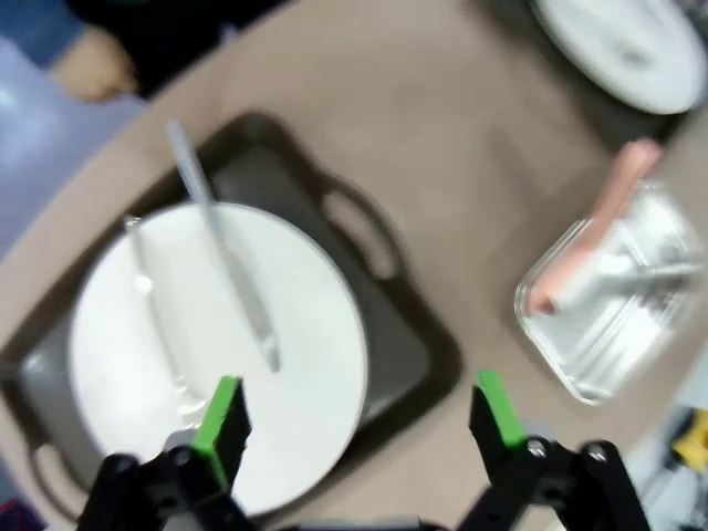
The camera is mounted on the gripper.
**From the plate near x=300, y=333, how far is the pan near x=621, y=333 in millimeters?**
299 mm

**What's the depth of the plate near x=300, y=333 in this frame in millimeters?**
306 mm

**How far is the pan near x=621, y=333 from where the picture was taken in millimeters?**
323 mm

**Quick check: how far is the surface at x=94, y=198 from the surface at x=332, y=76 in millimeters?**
258 mm

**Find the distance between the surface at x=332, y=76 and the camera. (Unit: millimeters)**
347 mm

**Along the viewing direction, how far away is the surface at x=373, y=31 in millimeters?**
354 mm

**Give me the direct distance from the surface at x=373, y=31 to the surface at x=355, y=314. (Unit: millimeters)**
279 mm

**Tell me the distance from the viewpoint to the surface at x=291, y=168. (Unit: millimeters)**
337 mm

